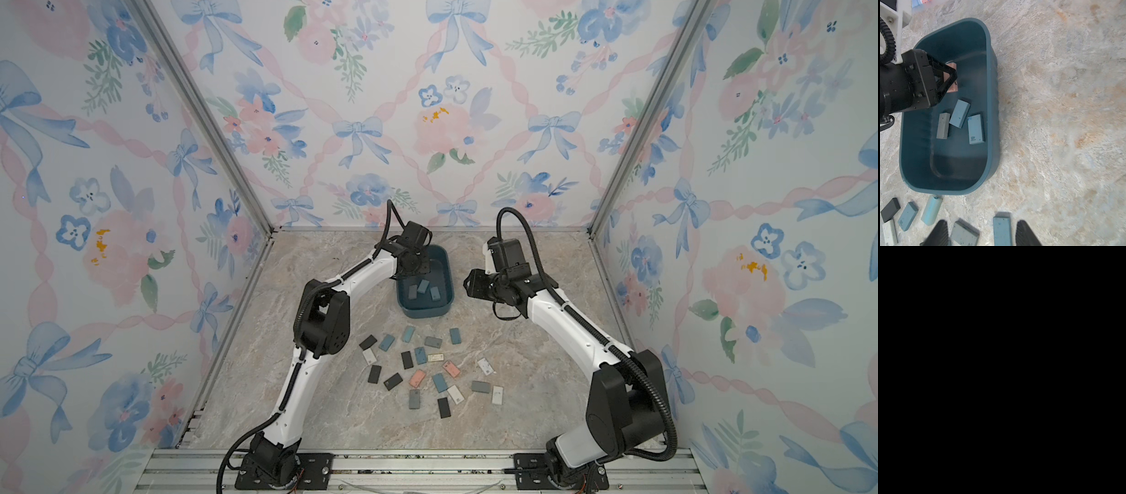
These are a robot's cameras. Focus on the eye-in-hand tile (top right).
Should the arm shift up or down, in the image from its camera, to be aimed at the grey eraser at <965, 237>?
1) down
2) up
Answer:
1)
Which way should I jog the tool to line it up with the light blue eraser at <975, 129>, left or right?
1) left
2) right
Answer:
1)
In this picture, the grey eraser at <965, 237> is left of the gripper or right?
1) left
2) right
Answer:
1)
